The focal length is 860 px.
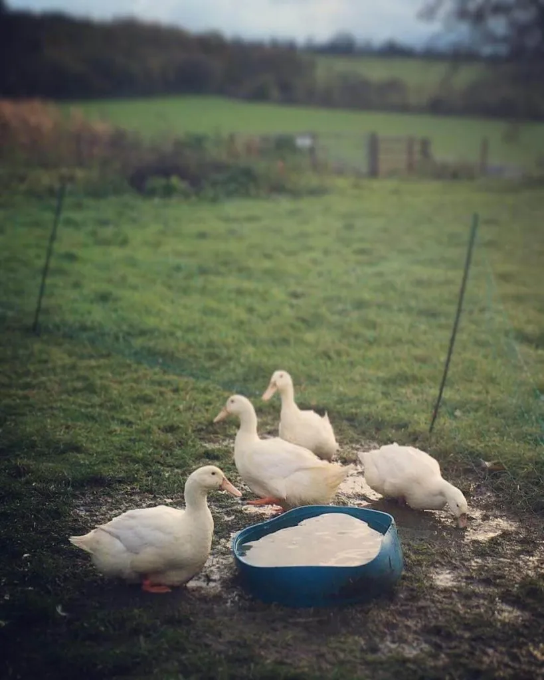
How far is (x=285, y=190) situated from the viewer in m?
16.7

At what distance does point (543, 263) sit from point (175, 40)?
1387 cm

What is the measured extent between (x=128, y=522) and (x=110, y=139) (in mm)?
15028

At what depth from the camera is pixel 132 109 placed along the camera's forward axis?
21328 mm

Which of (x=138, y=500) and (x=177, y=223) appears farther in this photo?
(x=177, y=223)

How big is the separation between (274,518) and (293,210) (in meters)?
10.8

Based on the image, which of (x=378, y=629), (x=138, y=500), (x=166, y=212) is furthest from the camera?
(x=166, y=212)

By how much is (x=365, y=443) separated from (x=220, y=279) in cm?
474

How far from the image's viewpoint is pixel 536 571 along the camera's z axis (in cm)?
456

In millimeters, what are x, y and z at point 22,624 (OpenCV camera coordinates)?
(-1137, 1300, 3916)

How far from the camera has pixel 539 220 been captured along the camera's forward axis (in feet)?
49.4

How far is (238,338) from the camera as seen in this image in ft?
27.9

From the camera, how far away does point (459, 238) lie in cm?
1338

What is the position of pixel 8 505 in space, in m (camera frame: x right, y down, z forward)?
(-1.56, 0.98, 5.09)

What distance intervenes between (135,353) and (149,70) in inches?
628

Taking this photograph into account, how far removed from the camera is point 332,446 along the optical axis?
233 inches

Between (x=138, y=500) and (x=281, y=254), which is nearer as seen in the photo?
(x=138, y=500)

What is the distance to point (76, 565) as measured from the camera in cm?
448

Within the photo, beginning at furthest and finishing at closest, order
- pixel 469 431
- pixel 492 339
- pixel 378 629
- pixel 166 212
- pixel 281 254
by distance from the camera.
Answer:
pixel 166 212, pixel 281 254, pixel 492 339, pixel 469 431, pixel 378 629

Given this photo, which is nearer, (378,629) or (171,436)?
(378,629)

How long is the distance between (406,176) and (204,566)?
16.7 meters

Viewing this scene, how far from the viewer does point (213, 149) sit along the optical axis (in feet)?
59.2

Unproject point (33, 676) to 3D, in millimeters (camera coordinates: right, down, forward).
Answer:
(-996, 1405, 3582)
